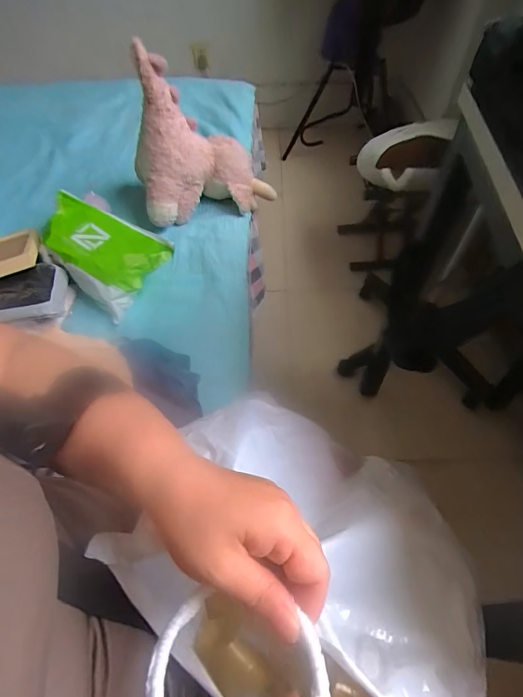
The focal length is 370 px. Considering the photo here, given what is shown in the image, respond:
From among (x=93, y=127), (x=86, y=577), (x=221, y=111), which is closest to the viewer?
(x=86, y=577)

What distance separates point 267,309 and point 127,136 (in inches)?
25.74

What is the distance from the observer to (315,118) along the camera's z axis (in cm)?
164.1

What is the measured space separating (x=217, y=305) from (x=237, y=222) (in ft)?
0.792

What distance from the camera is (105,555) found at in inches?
10.21

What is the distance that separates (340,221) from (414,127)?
0.516m

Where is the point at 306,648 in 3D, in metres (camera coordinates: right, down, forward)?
(0.023, 0.156, 0.194)

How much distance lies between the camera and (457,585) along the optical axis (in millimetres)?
299

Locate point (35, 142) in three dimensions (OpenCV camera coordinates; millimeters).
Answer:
(-675, -615, 1119)

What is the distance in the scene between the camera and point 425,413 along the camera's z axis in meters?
1.070

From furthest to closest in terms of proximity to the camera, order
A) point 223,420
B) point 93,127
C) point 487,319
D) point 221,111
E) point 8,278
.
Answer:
point 221,111
point 93,127
point 487,319
point 8,278
point 223,420

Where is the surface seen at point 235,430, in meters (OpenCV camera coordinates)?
(-0.025, 0.081, 0.366)

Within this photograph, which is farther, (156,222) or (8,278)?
(156,222)

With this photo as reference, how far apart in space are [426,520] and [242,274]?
0.533 meters

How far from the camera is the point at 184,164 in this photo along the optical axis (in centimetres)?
73.0

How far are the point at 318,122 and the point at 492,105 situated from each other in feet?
4.855

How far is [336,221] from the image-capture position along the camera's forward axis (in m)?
1.557

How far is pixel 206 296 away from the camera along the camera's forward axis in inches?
27.60

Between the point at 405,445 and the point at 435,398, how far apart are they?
0.166 meters

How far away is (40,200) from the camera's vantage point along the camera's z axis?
890mm

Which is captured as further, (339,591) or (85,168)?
(85,168)

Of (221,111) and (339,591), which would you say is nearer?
(339,591)

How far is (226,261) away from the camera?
0.751 metres
